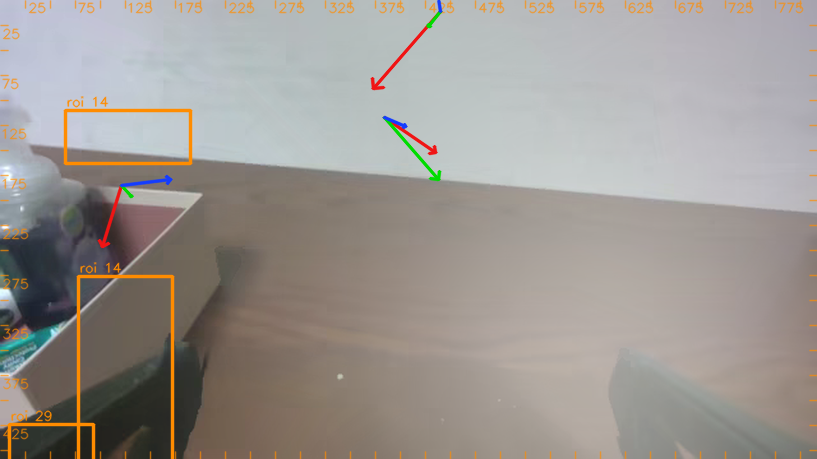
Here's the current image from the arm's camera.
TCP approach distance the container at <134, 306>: 142 mm
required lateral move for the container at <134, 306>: left
